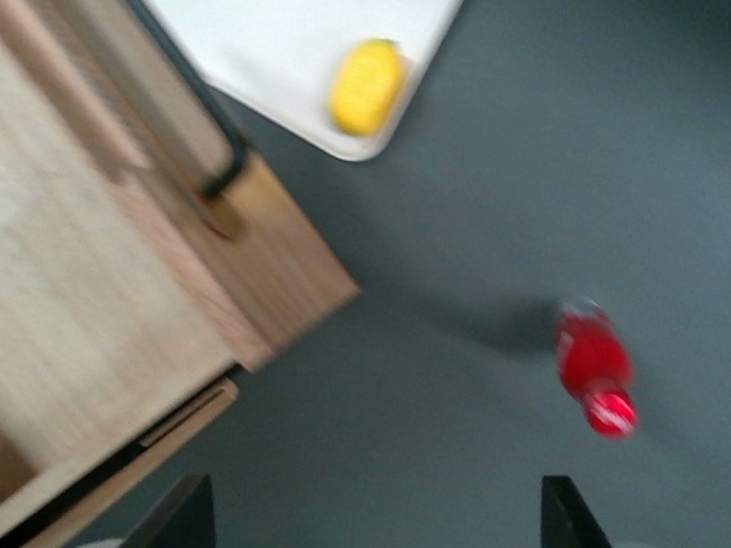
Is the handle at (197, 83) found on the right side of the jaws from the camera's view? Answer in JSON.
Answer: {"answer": false}
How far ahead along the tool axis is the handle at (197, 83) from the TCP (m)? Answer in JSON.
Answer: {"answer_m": 0.089}
